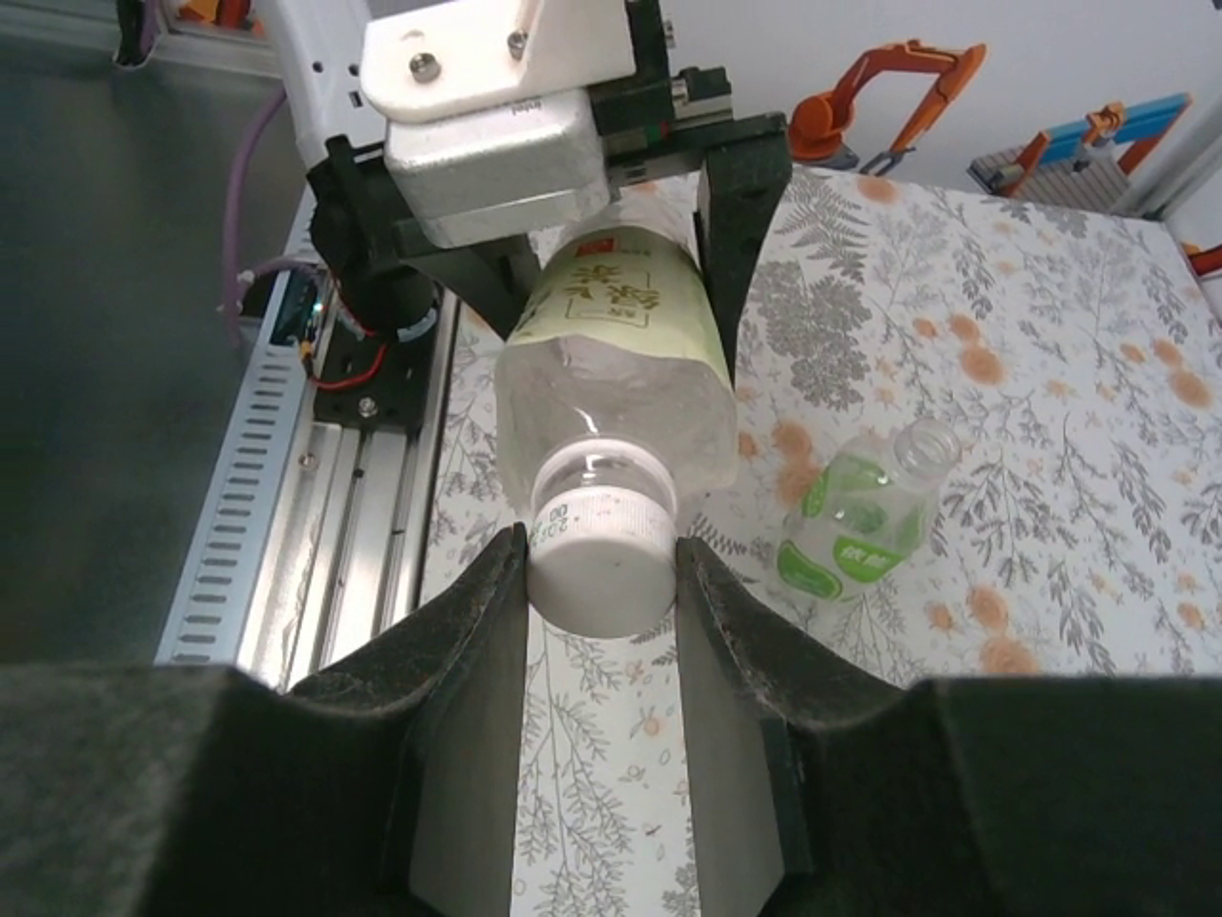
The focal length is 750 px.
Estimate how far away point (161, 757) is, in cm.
3.4
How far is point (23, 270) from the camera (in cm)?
51.4
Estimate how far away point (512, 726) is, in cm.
11.8
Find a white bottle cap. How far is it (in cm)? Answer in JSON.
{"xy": [602, 564], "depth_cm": 13.9}
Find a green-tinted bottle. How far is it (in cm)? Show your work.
Pixel: (863, 507)
Edge pixels: (821, 471), (918, 549)
Size in pixels = sqrt((918 - 821)^2 + (549 - 471)^2) = 124 px
True size: about 6.5 cm
Depth = focal length * true size / size in pixels = 750 * 6.5 / 124 = 39.3 cm
